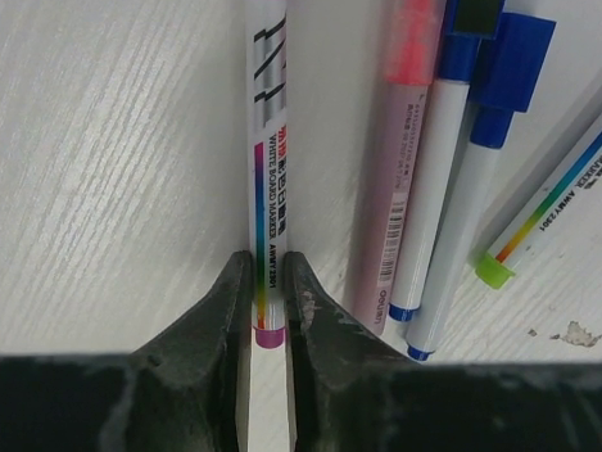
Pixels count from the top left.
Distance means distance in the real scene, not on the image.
Please estimate how far the spot at pixel <186, 186> lies from the spot at pixel <530, 82>. Reply in plain English. -> ~3.7 in
How far is the spot at pixel <262, 194> located from the spot at pixel <564, 9>? Reply in plain English. -> Somewhere around 3.6 in.
What distance separates the spot at pixel <149, 84> from the spot at pixel <547, 355>? Reply in plain English. -> 6.1 in
